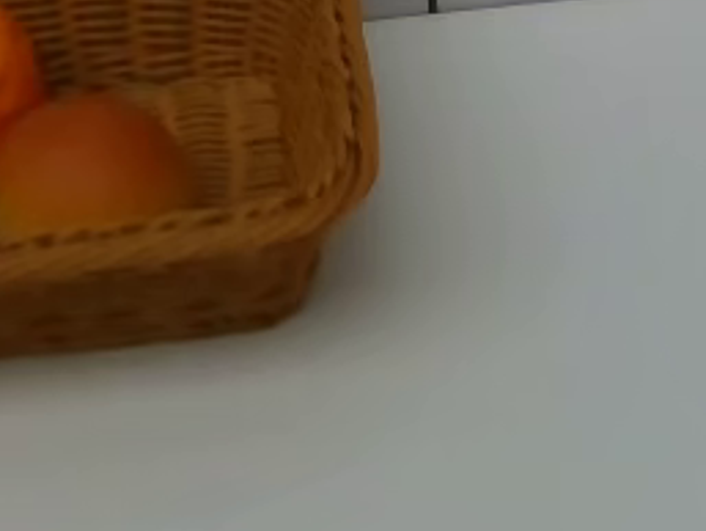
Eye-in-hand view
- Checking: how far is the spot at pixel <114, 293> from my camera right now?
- 51.9 cm
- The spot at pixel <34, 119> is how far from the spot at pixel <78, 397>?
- 9.4 cm
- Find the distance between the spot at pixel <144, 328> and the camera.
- 54.2 cm
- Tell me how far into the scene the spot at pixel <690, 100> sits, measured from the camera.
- 62.8 cm
